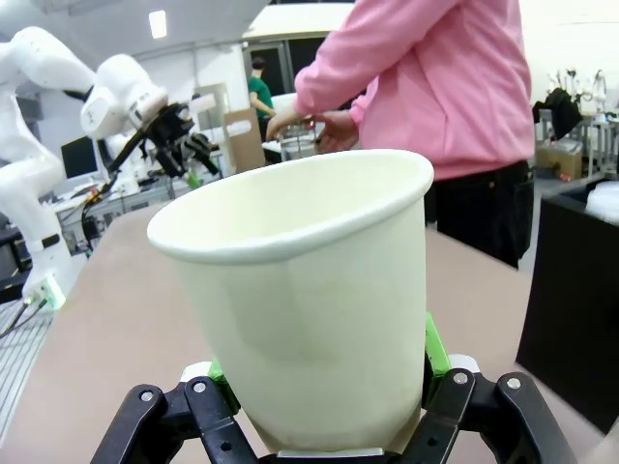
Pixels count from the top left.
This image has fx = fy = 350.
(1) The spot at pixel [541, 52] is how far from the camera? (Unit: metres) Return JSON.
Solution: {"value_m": 4.85}
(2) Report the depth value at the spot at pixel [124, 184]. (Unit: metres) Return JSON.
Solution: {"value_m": 2.11}
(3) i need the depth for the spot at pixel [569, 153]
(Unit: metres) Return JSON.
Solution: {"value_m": 3.41}
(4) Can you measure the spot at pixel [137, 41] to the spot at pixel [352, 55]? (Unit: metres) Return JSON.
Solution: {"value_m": 5.28}
